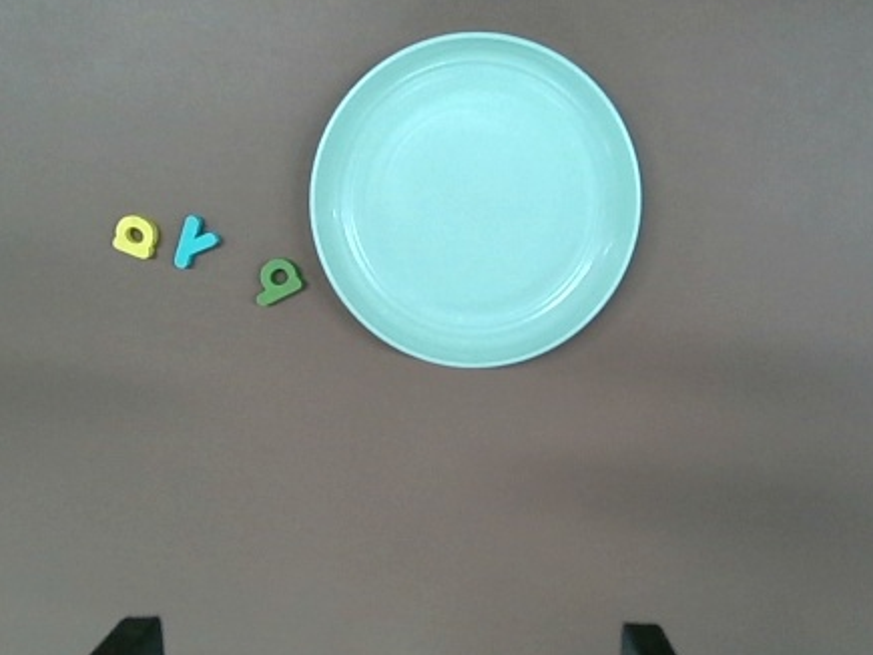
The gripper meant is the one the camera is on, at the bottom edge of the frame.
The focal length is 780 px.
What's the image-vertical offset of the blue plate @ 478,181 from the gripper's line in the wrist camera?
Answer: 5.1 in up
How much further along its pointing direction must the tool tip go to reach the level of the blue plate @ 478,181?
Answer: 13.2 in
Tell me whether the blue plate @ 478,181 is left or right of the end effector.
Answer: right
